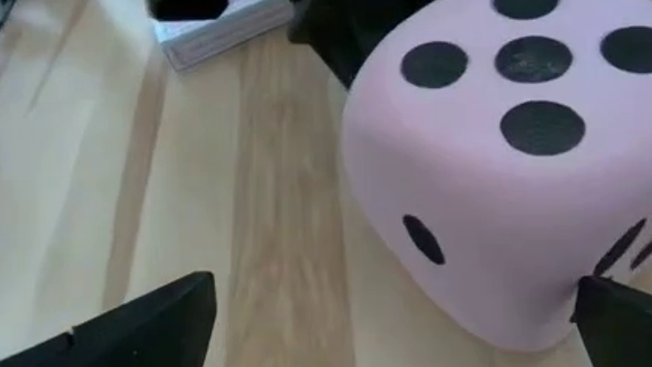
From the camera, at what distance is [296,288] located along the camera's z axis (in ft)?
0.602

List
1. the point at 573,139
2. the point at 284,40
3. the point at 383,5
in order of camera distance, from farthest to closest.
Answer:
the point at 284,40
the point at 383,5
the point at 573,139

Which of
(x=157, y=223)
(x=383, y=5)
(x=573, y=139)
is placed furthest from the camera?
(x=157, y=223)

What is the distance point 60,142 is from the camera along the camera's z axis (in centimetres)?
27.1

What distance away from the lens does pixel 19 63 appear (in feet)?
1.088

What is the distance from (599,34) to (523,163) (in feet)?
0.124

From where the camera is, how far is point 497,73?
0.352 ft

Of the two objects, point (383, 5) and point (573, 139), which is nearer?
point (573, 139)

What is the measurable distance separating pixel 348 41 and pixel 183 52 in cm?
11.9

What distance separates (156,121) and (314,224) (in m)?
0.116

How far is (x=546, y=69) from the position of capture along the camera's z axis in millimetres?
104

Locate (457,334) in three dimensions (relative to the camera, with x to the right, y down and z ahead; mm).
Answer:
(43, 50, 159)

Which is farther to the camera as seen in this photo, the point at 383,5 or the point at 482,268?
the point at 383,5

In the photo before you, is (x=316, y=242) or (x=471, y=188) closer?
(x=471, y=188)

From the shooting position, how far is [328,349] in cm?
16.6

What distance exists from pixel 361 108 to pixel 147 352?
6.8 cm

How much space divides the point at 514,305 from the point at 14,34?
380 mm

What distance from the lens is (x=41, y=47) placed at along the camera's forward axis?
338mm

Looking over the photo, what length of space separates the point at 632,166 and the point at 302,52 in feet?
0.681

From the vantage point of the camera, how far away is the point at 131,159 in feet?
0.818

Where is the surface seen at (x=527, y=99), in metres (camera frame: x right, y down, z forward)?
(0.042, -0.017, 0.101)

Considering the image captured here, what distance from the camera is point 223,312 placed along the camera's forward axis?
0.184 meters

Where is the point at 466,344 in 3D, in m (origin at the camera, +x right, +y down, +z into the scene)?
(0.046, 0.052, 0.156)
